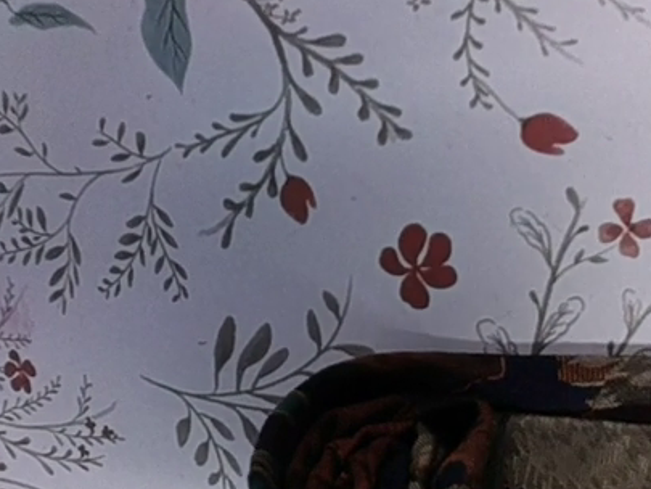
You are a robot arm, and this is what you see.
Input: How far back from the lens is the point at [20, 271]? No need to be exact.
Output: 15 centimeters.
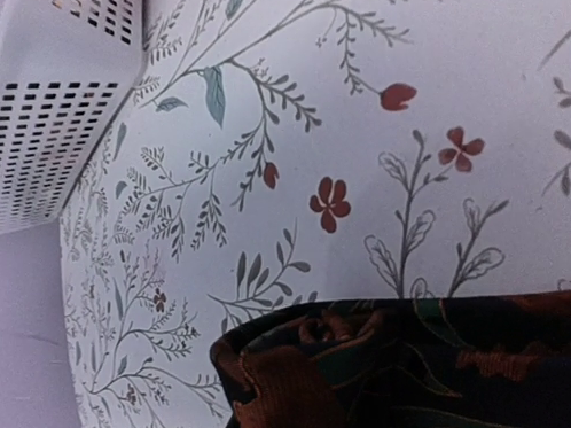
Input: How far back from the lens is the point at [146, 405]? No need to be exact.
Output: 22 centimeters.
